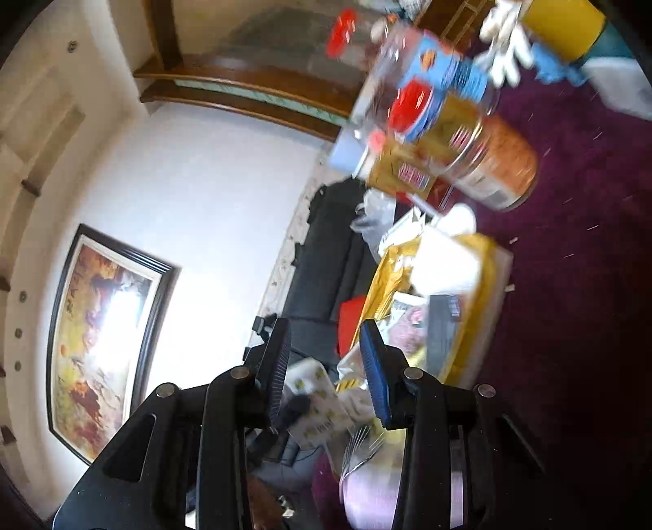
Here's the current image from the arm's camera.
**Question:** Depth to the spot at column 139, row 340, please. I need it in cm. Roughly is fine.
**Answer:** 117 cm

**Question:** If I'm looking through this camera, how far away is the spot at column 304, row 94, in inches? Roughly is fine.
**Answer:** 45 in

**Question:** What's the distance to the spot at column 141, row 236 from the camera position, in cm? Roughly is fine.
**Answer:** 128 cm

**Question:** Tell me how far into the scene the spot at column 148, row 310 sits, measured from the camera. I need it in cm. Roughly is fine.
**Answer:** 122 cm

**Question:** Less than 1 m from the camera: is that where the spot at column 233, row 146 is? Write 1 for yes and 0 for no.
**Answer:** 0

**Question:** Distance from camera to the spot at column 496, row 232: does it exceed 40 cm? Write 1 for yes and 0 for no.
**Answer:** 0

